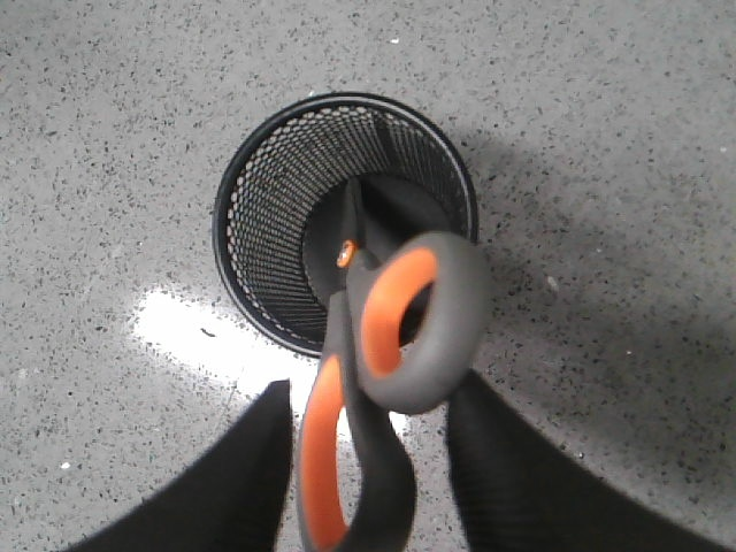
gap between jaw tips and the scissors near (372, 378), in inches? Answer: The scissors near (372, 378) lies roughly 0.8 inches from the fingertips.
